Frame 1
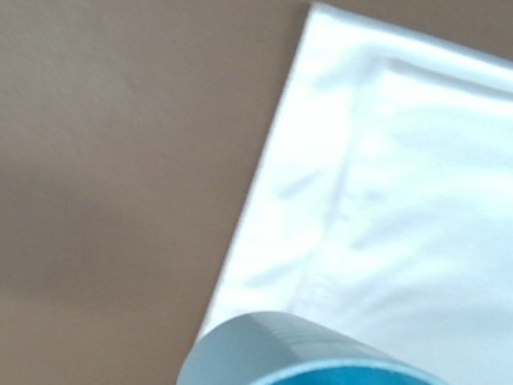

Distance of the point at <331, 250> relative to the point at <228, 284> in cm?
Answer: 6.0
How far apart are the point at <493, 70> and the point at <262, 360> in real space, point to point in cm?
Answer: 23.9
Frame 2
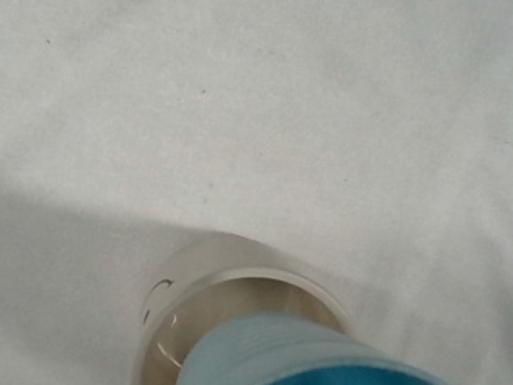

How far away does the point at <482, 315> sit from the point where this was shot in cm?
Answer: 34.6
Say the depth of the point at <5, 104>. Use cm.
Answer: 28.6
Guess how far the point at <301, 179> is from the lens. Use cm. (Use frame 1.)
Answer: 33.0
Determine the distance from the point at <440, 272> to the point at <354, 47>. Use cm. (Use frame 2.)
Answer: 12.9
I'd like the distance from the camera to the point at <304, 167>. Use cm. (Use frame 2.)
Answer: 31.7
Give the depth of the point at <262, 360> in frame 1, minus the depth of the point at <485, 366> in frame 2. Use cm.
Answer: -20.3
